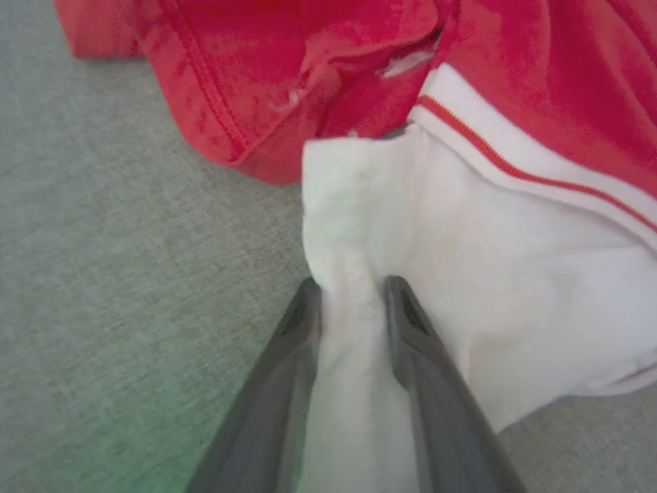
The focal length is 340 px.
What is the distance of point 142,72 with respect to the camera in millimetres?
118

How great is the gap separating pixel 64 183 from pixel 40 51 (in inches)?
2.00

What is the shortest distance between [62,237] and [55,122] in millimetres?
38

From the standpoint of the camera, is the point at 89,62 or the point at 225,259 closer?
the point at 225,259

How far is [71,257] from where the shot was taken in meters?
0.098

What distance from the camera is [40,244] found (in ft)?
0.322

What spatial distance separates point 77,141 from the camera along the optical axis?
0.358 ft

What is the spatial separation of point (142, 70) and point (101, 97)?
1.6 cm

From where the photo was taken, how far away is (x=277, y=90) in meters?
0.116

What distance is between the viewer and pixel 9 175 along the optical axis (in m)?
0.104

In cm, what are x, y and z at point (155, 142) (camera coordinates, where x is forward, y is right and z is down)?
(10.9, -5.2, -3.1)

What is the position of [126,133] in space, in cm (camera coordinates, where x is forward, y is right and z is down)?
(11.0, -6.1, -3.5)

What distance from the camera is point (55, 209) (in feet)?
0.336

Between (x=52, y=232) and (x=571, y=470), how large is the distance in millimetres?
182

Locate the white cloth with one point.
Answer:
(478, 274)

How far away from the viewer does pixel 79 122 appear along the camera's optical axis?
111mm
